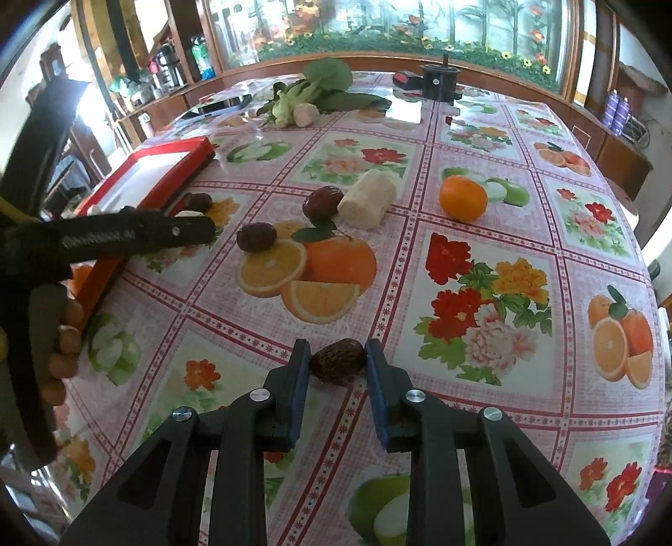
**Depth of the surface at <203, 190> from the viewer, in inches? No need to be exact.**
9 in

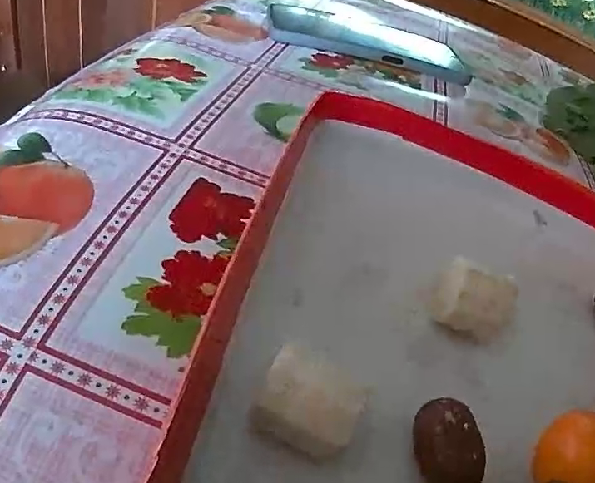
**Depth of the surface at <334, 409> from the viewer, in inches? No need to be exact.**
5 in

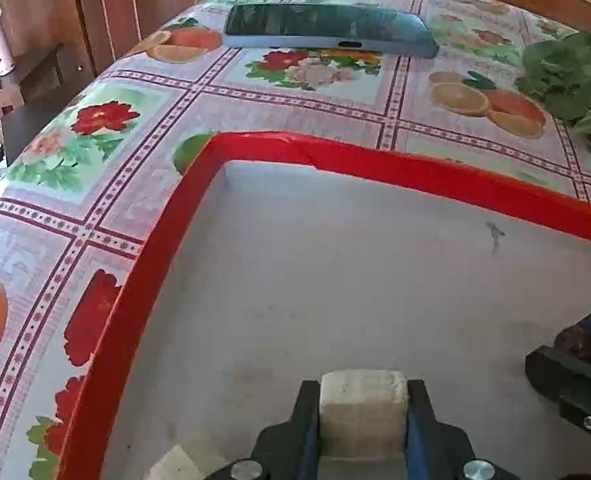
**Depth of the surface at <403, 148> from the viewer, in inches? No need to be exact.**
8 in

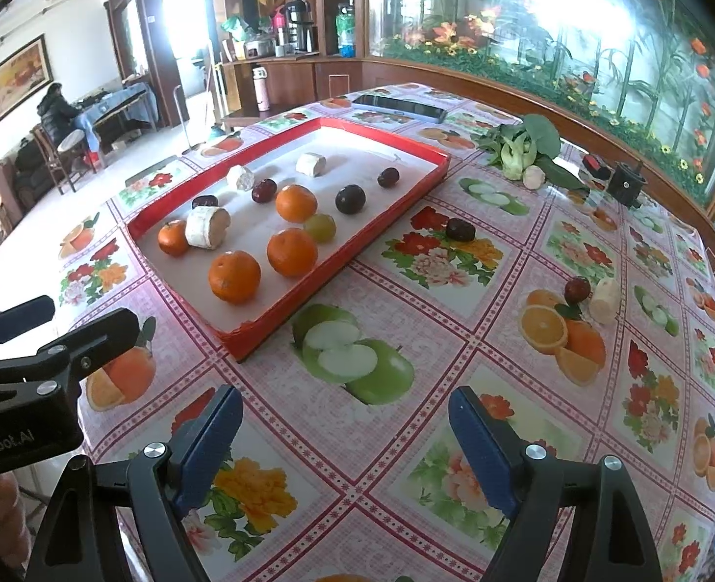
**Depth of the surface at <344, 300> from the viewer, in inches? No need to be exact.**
8 in

